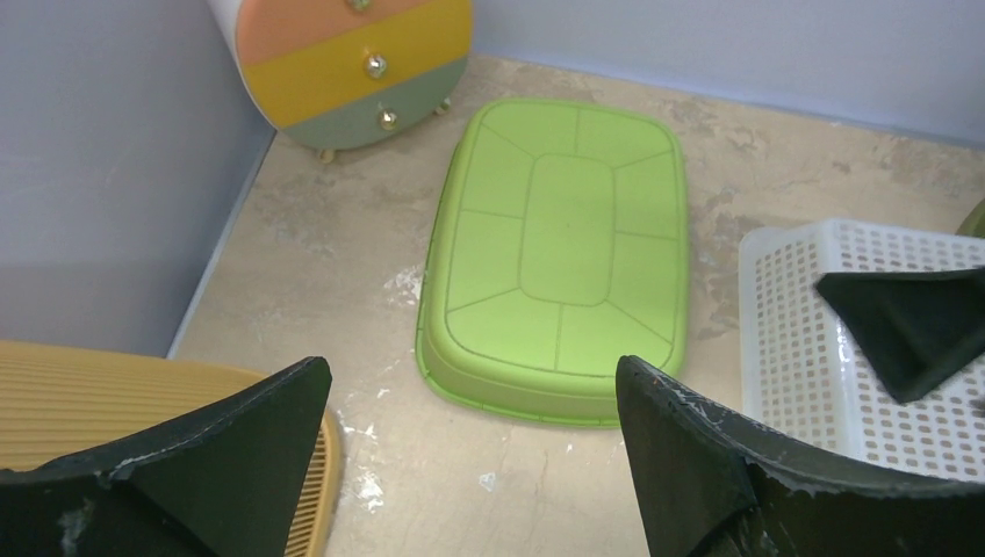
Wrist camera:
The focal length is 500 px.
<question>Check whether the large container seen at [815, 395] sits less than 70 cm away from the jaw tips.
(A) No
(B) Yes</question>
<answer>B</answer>
